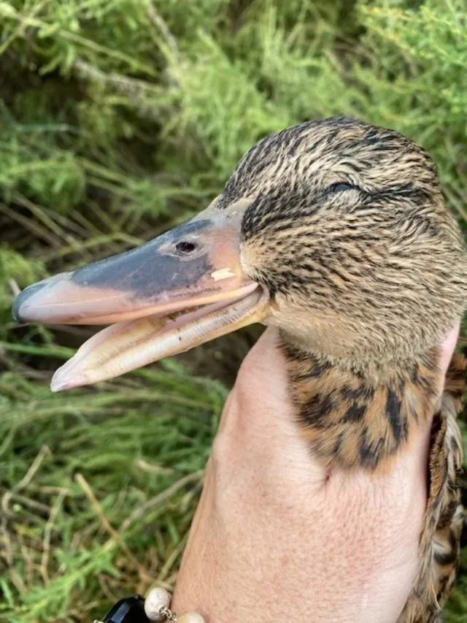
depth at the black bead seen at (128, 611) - 25.5 cm
